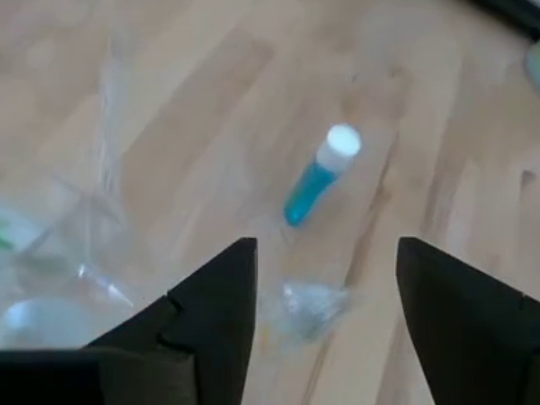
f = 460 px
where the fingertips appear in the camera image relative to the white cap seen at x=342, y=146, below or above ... below
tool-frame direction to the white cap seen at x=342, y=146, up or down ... down
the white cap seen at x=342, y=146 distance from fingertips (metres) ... 0.186
